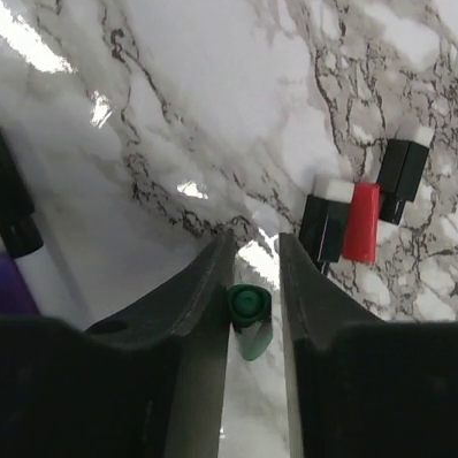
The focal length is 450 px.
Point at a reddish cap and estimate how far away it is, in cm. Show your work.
Location: (359, 244)
Opposite edges: (358, 261), (363, 183)
Size in the image = √((363 − 358)² + (261 − 183)²) = 78 px
True size ≈ 3.0 cm
Depth = focal length × true size / size in the image = 450 × 3.0 / 78 = 17.3 cm
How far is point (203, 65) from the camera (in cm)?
14.4
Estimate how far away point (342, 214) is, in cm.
16.4
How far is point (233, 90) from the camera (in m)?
0.15
